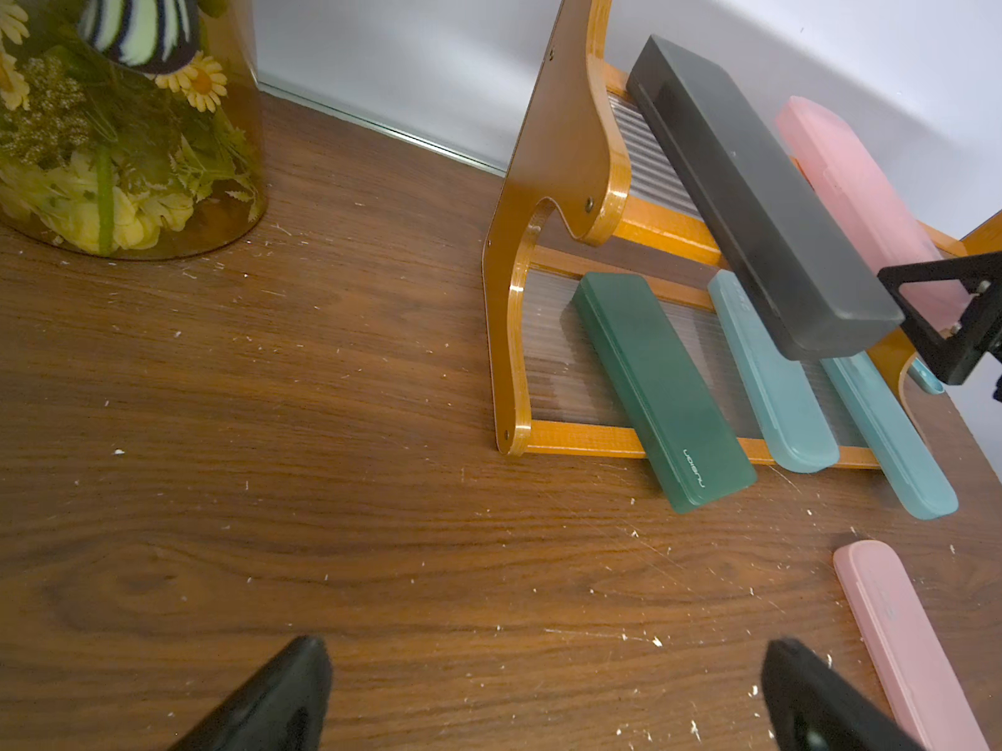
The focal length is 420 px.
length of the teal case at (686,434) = 7.6 inches
